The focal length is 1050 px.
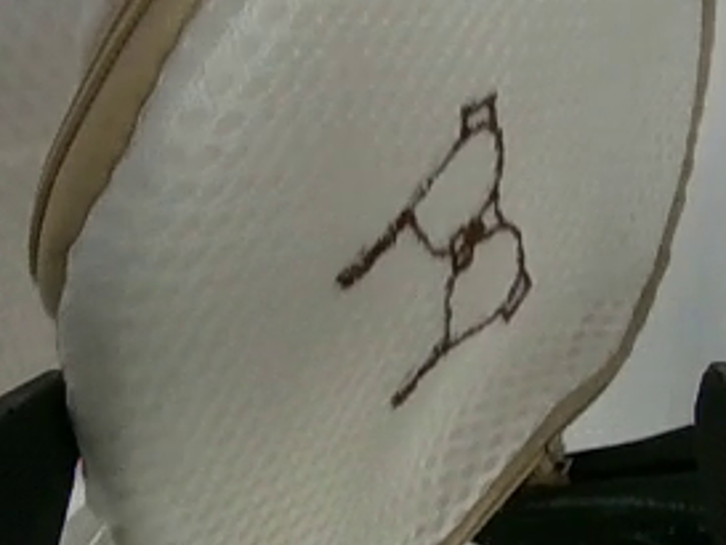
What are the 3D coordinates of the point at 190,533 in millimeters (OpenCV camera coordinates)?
(-24, 36, 144)

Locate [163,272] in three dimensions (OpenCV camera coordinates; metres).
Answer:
(-0.023, 0.000, 0.121)

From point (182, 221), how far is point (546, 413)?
0.11 m

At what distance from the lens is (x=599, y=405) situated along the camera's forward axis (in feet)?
1.39

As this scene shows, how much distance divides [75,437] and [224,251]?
0.119 ft

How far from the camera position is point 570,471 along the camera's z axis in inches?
9.20

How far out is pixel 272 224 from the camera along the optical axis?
0.423 feet

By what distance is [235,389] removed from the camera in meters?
0.14

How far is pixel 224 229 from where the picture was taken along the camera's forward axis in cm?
12.4

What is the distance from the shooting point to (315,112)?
12.6cm

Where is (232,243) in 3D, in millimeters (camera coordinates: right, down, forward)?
(-16, -4, 126)

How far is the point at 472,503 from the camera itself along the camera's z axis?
203 millimetres

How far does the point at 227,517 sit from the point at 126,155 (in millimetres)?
58

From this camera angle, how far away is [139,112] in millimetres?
114

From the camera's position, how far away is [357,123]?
0.432ft
